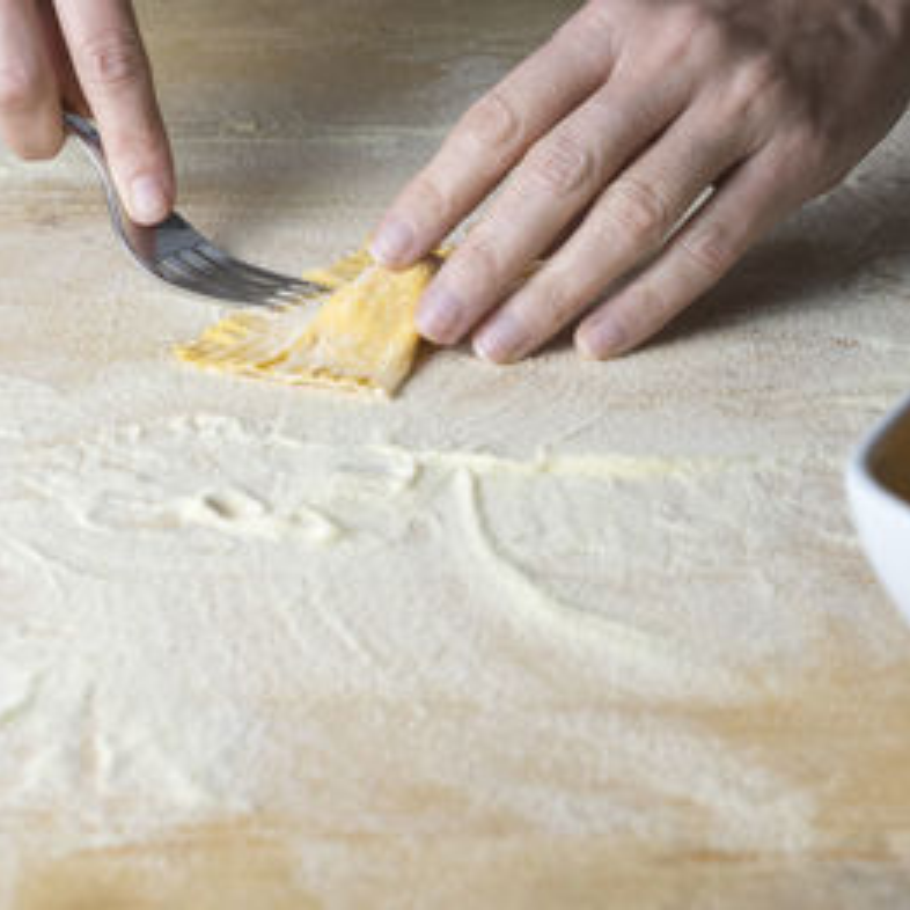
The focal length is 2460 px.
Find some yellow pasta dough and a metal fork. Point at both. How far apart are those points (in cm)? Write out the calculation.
Yellow pasta dough: pixel (328, 331), depth ≈ 65.7 cm
Metal fork: pixel (185, 248), depth ≈ 70.6 cm
Gap in the image plane ≈ 5.2 cm
Depth gap = 70.6 - 65.7 = 4.9 cm
Total distance = √(gap in the image plane² + depth gap²) = √(5.2² + 4.9²) = 7.1 cm
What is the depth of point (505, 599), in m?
0.566
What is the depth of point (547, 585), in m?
0.570
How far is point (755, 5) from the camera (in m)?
0.706
